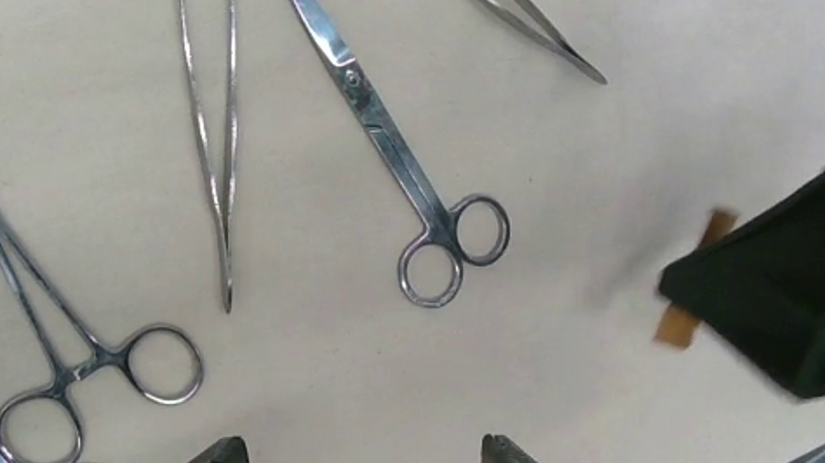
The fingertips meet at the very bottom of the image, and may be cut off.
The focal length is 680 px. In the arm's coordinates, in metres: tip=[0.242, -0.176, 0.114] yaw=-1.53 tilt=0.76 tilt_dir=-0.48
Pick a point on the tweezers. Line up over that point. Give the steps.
Tweezers: at (552, 40)
Going straight down, the gripper lands at: (253, 349)
Error right in the image ≈ 0.121 m
Error up in the image ≈ 0.114 m
Image right, in the arm's axes = (cos(yaw), sin(yaw)) = (cos(-1.53), sin(-1.53)) = (0.041, -0.999)
Image up, in the arm's axes = (-sin(yaw), cos(yaw)) = (0.999, 0.041)
Move = error right · image right + error up · image up = 0.121 · (0.041, -0.999) + 0.114 · (0.999, 0.041) = (0.119, -0.116) m
New position = tip + move = (0.242, -0.176) + (0.119, -0.116) = (0.361, -0.292) m
Length of the move = √(0.119² + (-0.116)²) = 0.166 m
Lined up before the move (within 0.02 m)? 0.166 ≥ 0.02, so no
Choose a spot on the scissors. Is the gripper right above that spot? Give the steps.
Scissors: at (439, 221)
Going straight down, the gripper lands at: (253, 349)
Error right in the image ≈ 0.073 m
Error up in the image ≈ 0.044 m
Image right, in the arm's axes = (cos(yaw), sin(yaw)) = (cos(-1.53), sin(-1.53)) = (0.041, -0.999)
Image up, in the arm's axes = (-sin(yaw), cos(yaw)) = (0.999, 0.041)
Move = error right · image right + error up · image up = 0.073 · (0.041, -0.999) + 0.044 · (0.999, 0.041) = (0.047, -0.071) m
New position = tip + move = (0.242, -0.176) + (0.047, -0.071) = (0.289, -0.247) m
Length of the move = √(0.047² + (-0.071)²) = 0.085 m
Lined up (within 0.02 m)? 0.085 ≥ 0.02, so no
